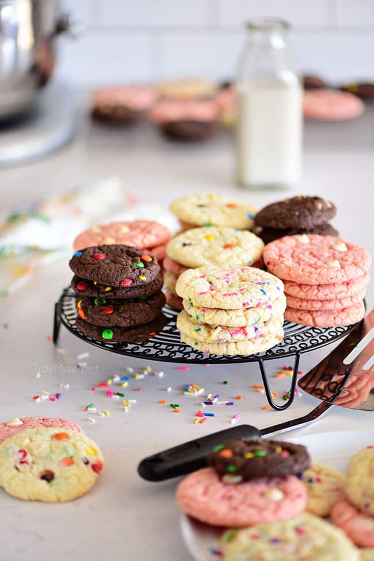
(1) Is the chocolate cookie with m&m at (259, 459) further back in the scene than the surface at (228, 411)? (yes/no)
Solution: no
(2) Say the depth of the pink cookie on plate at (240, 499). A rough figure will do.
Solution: The camera is 599 mm from the pink cookie on plate at (240, 499).
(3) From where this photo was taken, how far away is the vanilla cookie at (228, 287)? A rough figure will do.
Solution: Around 728 mm.
